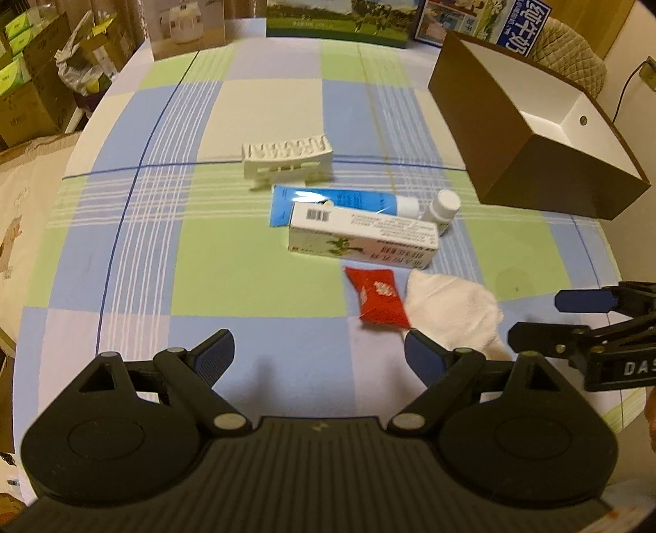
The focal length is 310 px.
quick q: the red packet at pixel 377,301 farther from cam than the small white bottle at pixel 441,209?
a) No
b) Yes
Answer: a) No
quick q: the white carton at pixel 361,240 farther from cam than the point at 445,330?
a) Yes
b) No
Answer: a) Yes
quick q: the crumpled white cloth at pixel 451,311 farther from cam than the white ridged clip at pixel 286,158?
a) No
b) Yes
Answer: a) No
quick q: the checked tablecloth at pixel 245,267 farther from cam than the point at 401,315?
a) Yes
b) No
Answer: a) Yes
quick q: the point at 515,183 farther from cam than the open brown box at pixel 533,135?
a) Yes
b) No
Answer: a) Yes
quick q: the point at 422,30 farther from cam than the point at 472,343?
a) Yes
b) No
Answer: a) Yes
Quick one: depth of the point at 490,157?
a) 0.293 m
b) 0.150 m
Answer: a) 0.293 m
